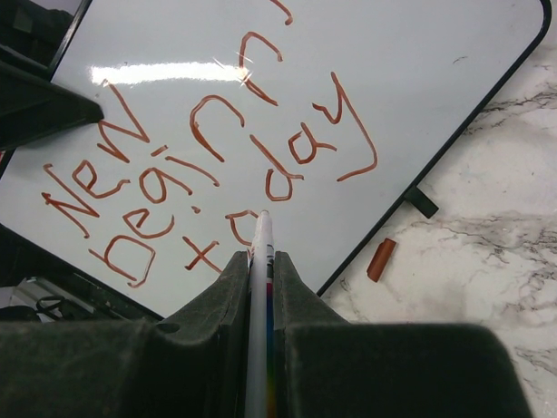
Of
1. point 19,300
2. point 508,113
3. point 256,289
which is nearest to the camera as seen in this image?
point 256,289

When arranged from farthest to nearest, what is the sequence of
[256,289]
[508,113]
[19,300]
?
[19,300], [508,113], [256,289]

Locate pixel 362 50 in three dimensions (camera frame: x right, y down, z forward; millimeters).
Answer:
(65, -123, 275)

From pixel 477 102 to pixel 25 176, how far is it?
1.257ft

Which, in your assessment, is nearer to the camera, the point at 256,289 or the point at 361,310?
the point at 256,289

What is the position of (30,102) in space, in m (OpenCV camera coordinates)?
(-0.181, -0.078, 0.258)

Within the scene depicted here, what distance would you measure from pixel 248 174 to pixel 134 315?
341 mm

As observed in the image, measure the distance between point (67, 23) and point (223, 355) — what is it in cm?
62.7

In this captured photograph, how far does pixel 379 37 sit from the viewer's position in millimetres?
272

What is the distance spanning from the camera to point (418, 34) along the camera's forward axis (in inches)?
10.74

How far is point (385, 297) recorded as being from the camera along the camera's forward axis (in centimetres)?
33.1

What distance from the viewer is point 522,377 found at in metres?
0.03

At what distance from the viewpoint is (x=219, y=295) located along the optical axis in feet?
0.32

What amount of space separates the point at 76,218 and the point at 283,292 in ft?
0.91

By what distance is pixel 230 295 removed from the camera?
98 millimetres

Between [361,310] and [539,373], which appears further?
[361,310]

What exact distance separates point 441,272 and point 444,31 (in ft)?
0.65

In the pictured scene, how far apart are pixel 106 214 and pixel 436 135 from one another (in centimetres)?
29.3

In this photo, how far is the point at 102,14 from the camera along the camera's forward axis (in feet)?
0.86

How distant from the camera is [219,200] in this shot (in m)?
0.31

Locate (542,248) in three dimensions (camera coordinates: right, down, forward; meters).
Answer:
(0.206, 0.031, 0.274)

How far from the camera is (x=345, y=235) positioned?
1.071 feet

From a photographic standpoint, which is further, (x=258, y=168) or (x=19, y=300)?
(x=19, y=300)
